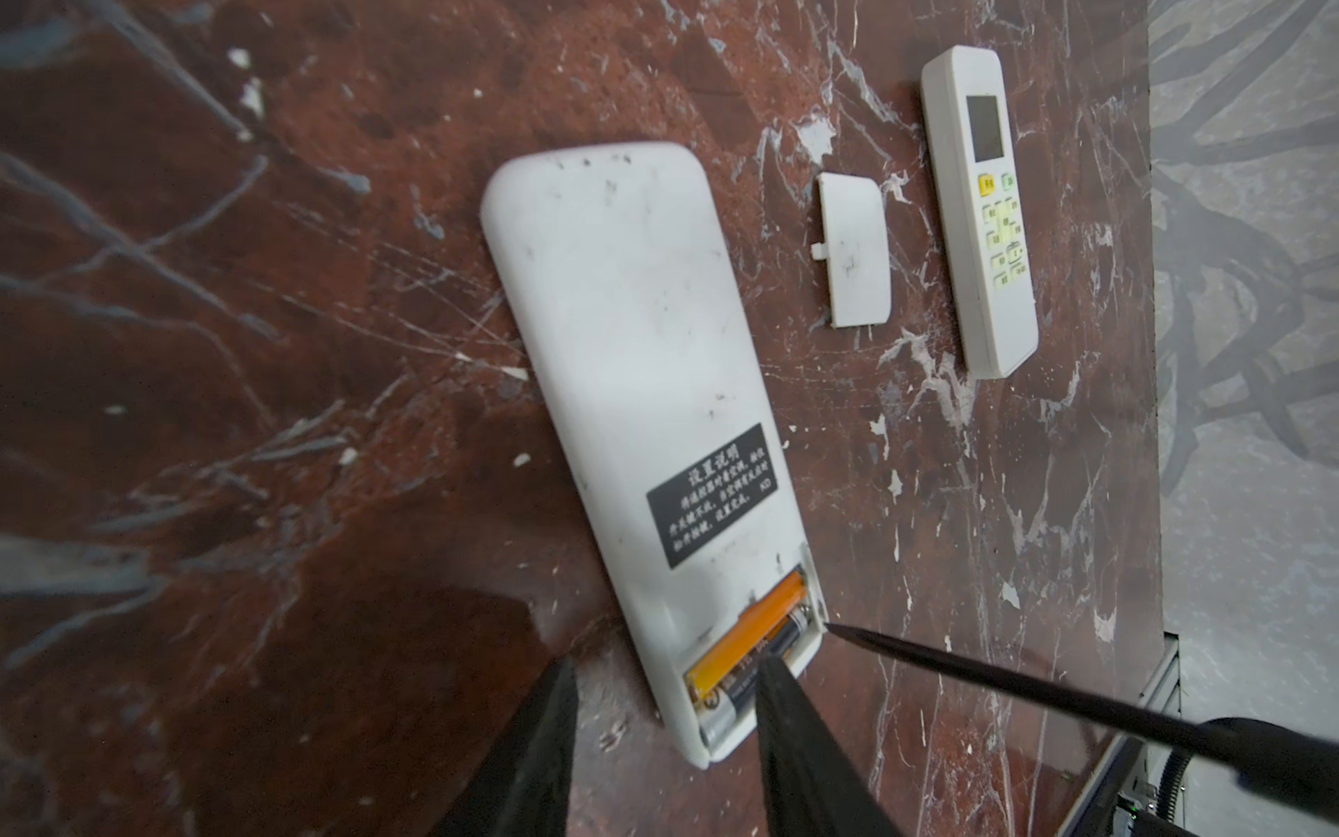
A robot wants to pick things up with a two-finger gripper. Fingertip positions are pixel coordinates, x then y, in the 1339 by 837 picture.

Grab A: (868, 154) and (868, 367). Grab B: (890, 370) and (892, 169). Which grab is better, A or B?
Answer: A

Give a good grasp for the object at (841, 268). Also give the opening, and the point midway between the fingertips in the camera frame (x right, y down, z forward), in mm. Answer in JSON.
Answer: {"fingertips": [[845, 137], [873, 365]], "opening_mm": 77, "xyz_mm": [71, -56, 172]}

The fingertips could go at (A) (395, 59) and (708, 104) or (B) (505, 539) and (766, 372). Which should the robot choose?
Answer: B

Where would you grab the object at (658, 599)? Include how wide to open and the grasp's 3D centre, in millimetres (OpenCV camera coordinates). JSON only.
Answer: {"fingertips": [[512, 552], [772, 398]], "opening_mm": 83, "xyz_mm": [0, 10, 117]}

